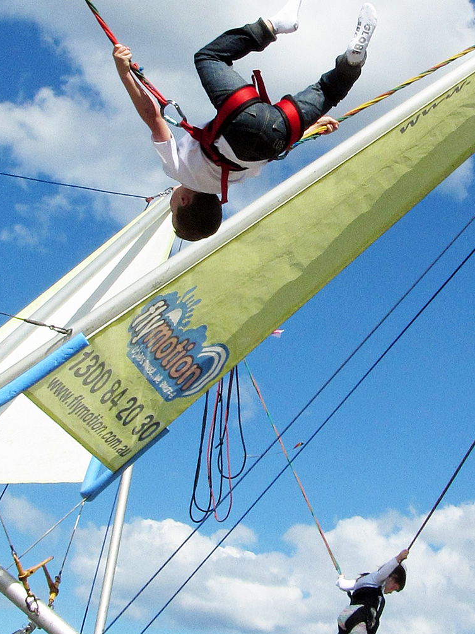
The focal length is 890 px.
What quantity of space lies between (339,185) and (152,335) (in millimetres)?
1584

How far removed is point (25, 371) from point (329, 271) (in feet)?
6.94

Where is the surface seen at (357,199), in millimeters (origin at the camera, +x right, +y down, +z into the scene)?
(800, -783, 5925)

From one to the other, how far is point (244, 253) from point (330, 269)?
71cm

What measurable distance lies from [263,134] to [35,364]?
6.17ft

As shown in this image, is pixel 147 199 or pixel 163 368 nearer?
pixel 163 368

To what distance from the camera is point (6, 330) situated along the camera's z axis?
382 inches

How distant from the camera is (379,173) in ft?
19.5

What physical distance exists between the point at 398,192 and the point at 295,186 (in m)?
0.84

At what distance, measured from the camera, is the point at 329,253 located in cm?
594

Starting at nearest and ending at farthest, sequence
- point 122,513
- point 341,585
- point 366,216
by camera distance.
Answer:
1. point 366,216
2. point 341,585
3. point 122,513

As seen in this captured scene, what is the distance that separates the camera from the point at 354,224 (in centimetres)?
598

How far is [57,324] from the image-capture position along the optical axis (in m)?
9.28

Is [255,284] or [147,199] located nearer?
[255,284]

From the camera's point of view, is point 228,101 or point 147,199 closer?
point 228,101

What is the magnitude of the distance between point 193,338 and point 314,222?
110cm

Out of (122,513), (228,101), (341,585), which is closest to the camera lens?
(228,101)

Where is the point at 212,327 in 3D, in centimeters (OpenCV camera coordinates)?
(-16, 7, 566)

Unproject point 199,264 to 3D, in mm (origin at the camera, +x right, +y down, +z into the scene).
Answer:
(-234, -324, 5490)

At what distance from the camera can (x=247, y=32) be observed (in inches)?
202

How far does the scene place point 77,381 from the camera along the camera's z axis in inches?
209

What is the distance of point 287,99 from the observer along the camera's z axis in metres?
5.15

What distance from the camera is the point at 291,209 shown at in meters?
5.69
